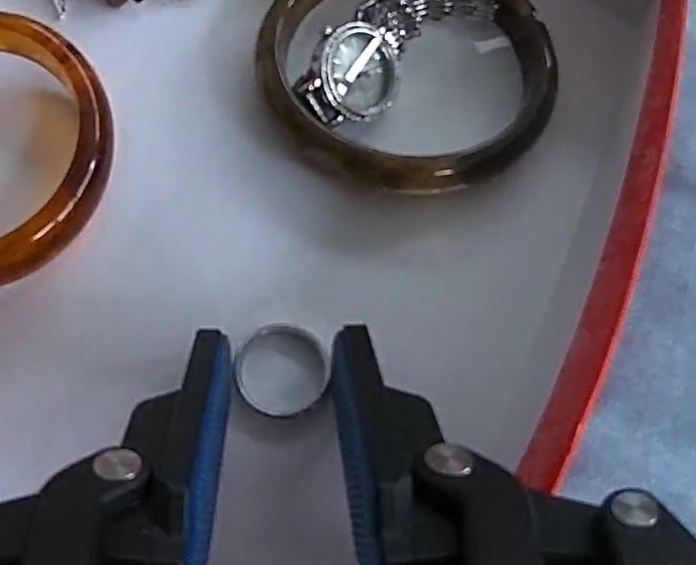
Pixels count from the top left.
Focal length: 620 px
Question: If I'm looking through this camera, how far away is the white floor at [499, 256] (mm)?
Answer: Roughly 138 mm

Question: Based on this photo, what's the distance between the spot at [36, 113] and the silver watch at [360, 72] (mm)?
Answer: Roughly 83 mm

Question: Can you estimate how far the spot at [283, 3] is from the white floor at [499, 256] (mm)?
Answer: Roughly 82 mm

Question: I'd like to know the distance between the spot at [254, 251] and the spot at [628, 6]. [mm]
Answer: Roughly 122 mm

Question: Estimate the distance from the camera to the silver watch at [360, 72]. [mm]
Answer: Roughly 144 mm

